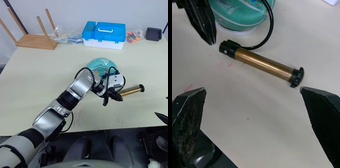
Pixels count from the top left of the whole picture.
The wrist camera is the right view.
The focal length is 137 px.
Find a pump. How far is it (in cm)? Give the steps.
Pixel: (263, 63)
Opposite edges: (219, 48), (302, 79)
Size in pixels = √((302 - 219)² + (79 - 48)²) = 89 px
Actual size ≈ 18.6 cm
Distance = focal length · actual size / size in pixels = 137 · 18.6 / 89 = 28.6 cm
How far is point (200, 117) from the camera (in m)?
0.092
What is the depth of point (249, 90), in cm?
27.9
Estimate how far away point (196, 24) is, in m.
0.196
